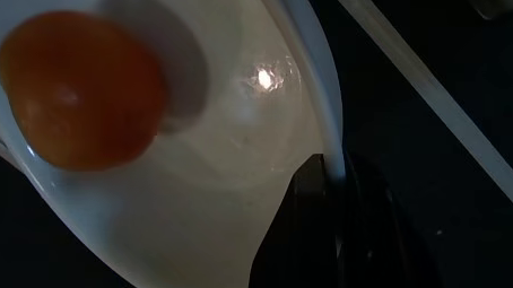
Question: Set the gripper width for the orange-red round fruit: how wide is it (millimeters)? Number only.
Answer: 45

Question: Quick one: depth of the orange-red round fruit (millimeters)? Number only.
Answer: 135

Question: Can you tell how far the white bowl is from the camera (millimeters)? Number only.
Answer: 163

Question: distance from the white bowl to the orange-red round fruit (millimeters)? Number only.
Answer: 65

